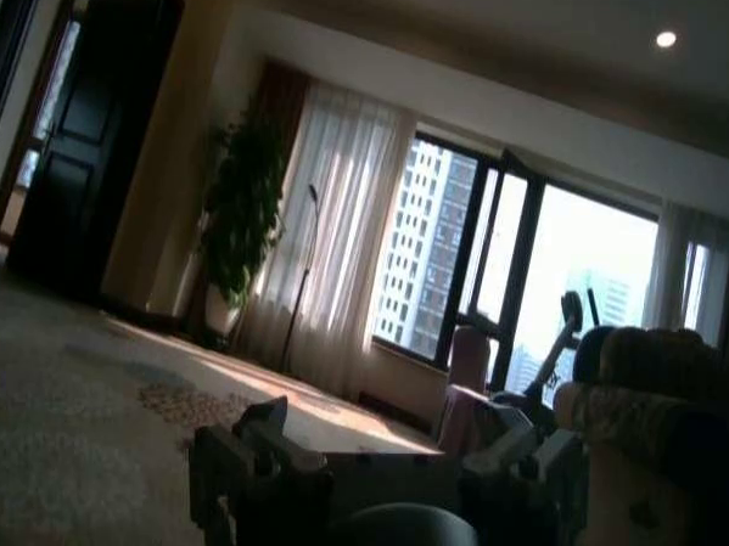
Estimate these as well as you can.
camera range to the spot at 425,400: 3.81 m
camera range to the plant @ 244,201: 3.31 m
line length the spot at 505,367 to the plant @ 244,201: 2.76 m
